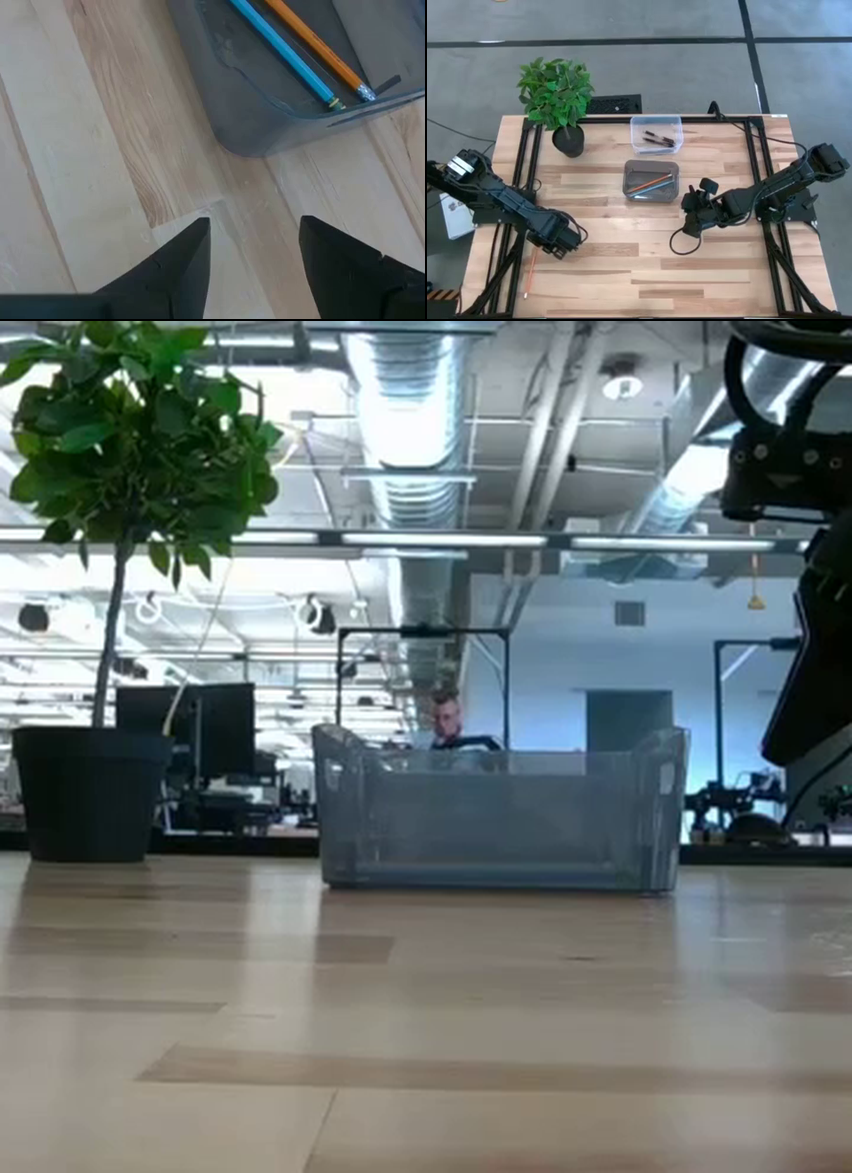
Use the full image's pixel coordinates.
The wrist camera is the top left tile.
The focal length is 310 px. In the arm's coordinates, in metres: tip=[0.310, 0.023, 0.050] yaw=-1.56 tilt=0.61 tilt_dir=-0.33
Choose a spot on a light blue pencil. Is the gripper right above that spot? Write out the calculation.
Light blue pencil: pixel (291, 53)
Where the gripper would land: (217, 233)
Error right in the picture ~ 0.050 m
Error up in the picture ~ 0.119 m
Picture right, in the arm's axes = (cos(yaw), sin(yaw)) = (cos(-1.56), sin(-1.56)) = (0.011, -1.000)
Picture up, in the arm's axes = (-sin(yaw), cos(yaw)) = (1.000, 0.011)
Move = error right * picture right + error up * picture up = 0.050 * (0.011, -1.000) + 0.119 * (1.000, 0.011) = (0.120, -0.049) m
Goal = tip + move = (0.310, 0.023) + (0.120, -0.049) = (0.430, -0.026) m
Distance to move = sqrt(0.120**2 + (-0.049)**2) = 0.130 m
Lined up (within 0.02 m)? 0.130 >= 0.02, so no
